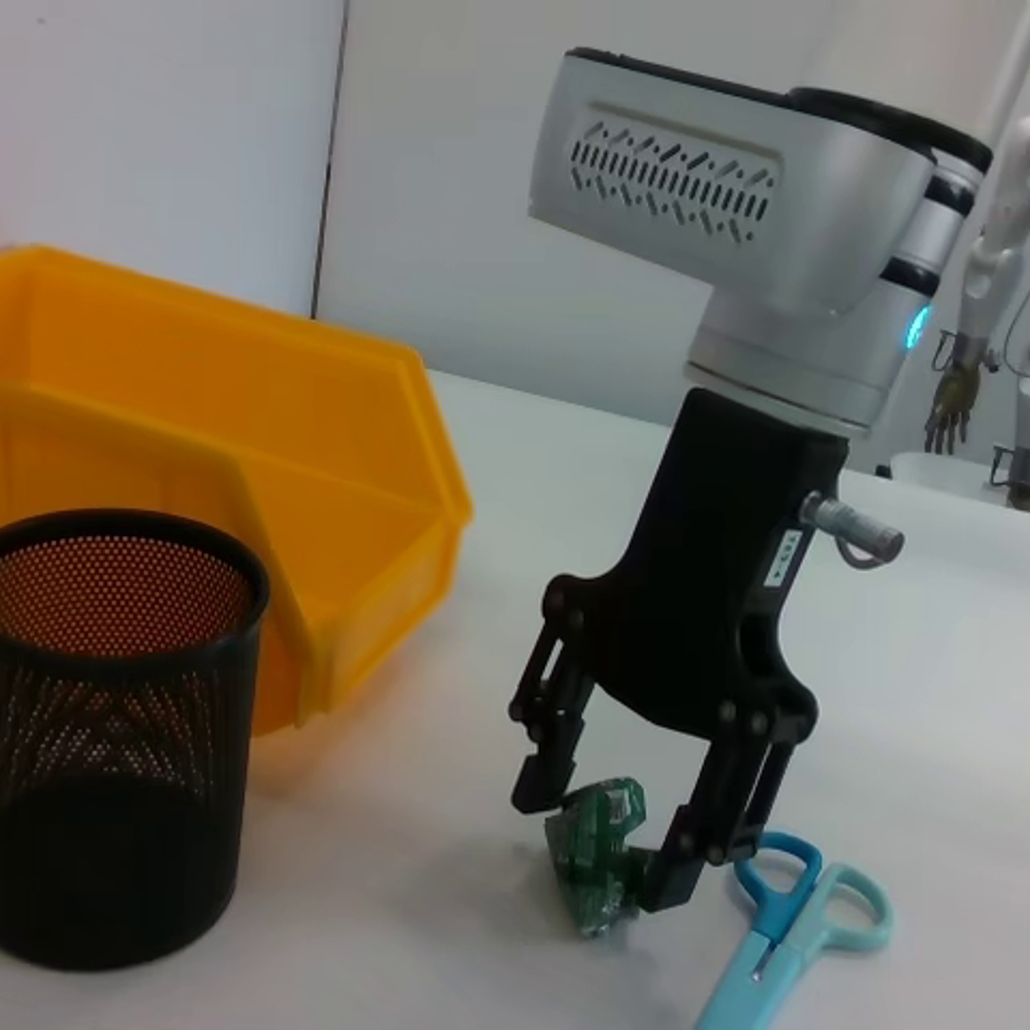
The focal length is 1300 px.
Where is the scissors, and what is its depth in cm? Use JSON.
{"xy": [788, 934], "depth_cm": 40.7}
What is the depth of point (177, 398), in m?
0.548
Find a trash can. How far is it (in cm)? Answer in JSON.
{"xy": [106, 623], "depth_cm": 39.7}
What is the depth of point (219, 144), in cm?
71.5
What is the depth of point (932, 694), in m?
0.571
